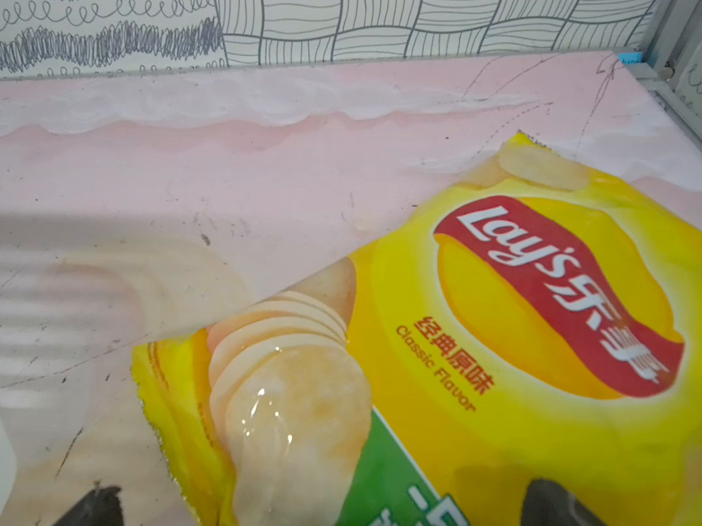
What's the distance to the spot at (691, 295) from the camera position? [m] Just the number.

0.15

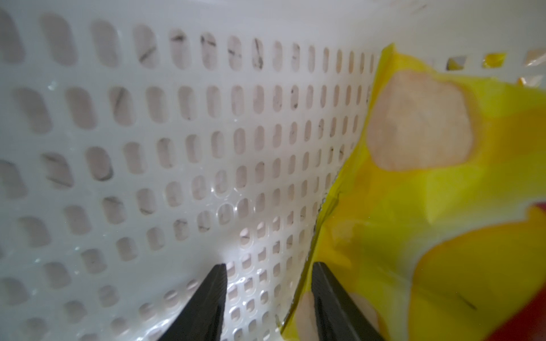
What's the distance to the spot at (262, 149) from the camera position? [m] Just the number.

0.09

